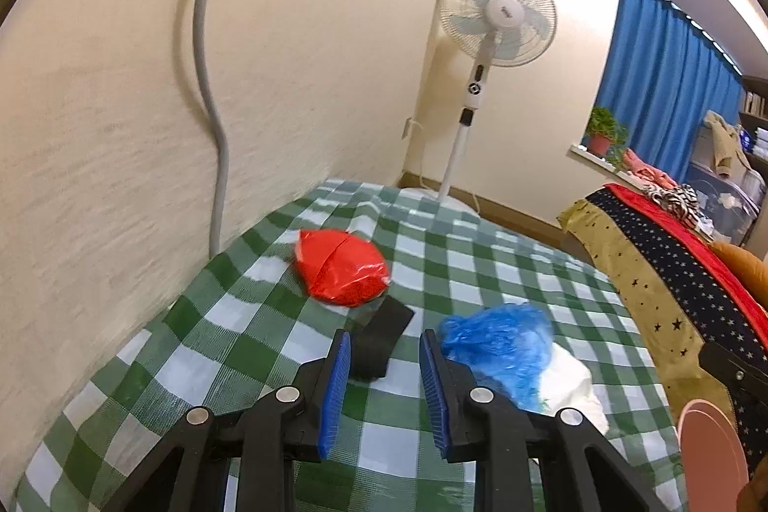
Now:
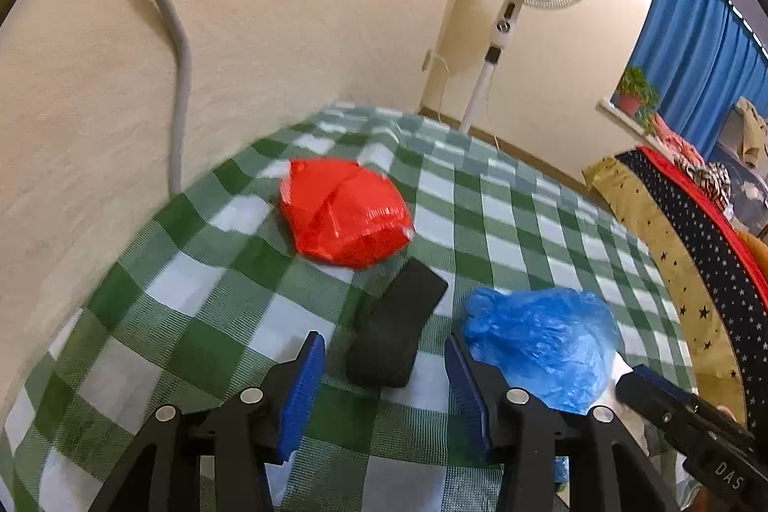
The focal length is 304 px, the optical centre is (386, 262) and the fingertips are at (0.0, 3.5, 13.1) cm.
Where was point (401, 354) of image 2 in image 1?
[380, 353]
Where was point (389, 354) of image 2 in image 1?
[372, 353]
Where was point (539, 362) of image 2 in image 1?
[496, 353]
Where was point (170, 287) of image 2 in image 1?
[221, 316]
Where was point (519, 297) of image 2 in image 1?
[476, 316]
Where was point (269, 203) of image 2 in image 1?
[286, 262]
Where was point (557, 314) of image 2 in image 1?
[505, 322]
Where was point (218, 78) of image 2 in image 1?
[244, 166]
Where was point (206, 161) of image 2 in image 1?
[235, 229]
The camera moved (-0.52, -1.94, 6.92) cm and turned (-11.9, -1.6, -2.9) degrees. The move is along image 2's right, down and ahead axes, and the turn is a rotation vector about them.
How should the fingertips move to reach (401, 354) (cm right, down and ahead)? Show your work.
Match in image 1: (380, 353)
Lens distortion: small
Corrected for the turn = (380, 353) rotated by (11.9, 1.6, 2.9) degrees = (386, 287)
Parallax in y = 287 − 354 = -67 px
Pixels from centre = 287 − 262 = 25 px
Depth = (focal length × move down − pixels from centre × move ahead) ÷ parallax = (304 × (-1.94) − 25 × 6.92) ÷ (-67) = (-589.76 − 173) ÷ (-67) = -762.76 ÷ (-67) = 11.4 cm
Right of the camera = (x − centre x) × depth ÷ focal length = (401 − 386) × 11.4 ÷ 304 = 0.6 cm
Down from the camera = (y − centre y) × depth ÷ focal length = (354 − 262) × 11.4 ÷ 304 = 3.4 cm
Offset = (right, down, depth) − fingertips = (0.6, 3.4, 11.4) − (0.0, 3.5, 13.1) = (0.6, -0.1, -1.7) cm
Would the fingertips close on that exact spot? yes
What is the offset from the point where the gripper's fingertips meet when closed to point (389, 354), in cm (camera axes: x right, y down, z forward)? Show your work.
Match in image 1: (372, 353)
Lens distortion: small
Corrected for the turn = (372, 353) rotated by (11.9, 1.6, 2.9) degrees = (378, 287)
Parallax in y = 287 − 354 = -67 px
Pixels from centre = 287 − 262 = 25 px
Depth = (focal length × move down − pixels from centre × move ahead) ÷ parallax = (304 × (-1.94) − 25 × 6.92) ÷ (-67) = (-589.76 − 173) ÷ (-67) = -762.76 ÷ (-67) = 11.4 cm
Right of the camera = (x − centre x) × depth ÷ focal length = (389 − 386) × 11.4 ÷ 304 = 0.1 cm
Down from the camera = (y − centre y) × depth ÷ focal length = (354 − 262) × 11.4 ÷ 304 = 3.4 cm
Offset = (right, down, depth) − fingertips = (0.1, 3.4, 11.4) − (0.0, 3.5, 13.1) = (0.1, -0.1, -1.7) cm
Would the fingertips close on that exact spot? yes
